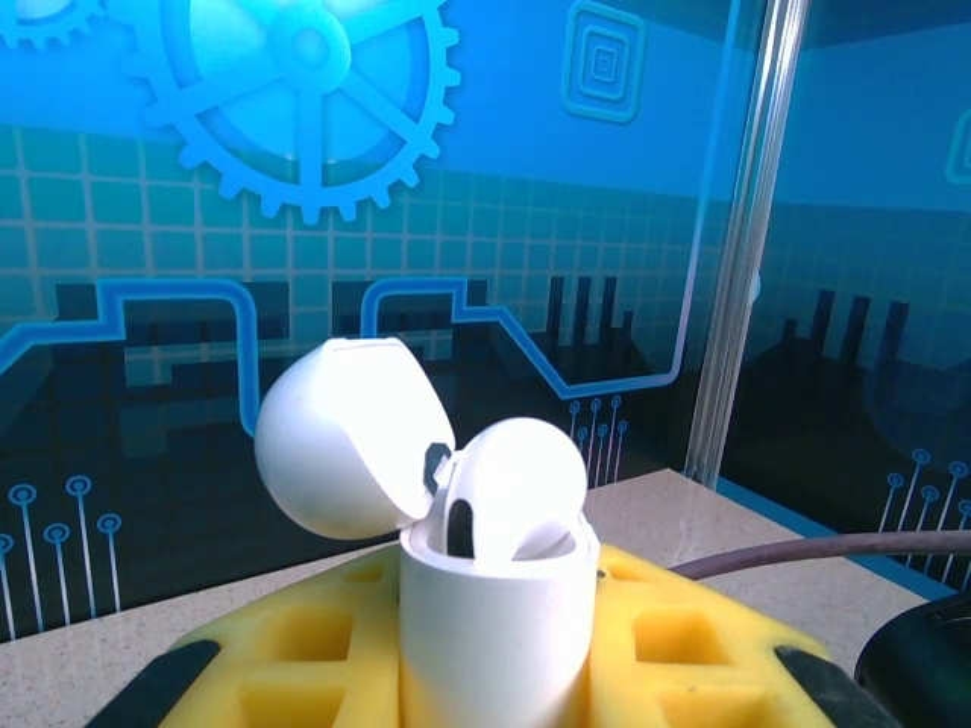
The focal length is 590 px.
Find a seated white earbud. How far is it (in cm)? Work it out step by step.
Pixel: (518, 486)
Edge pixels: (451, 476), (582, 509)
Apparent size = √((582 - 451)² + (509 - 476)²) = 135 px
True size ≈ 1.5 cm
Distance = focal length × true size / apparent size = 590 × 1.5 / 135 = 6.6 cm
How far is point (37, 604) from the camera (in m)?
0.488
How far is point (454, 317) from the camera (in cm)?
64.0
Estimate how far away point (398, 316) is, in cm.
60.5
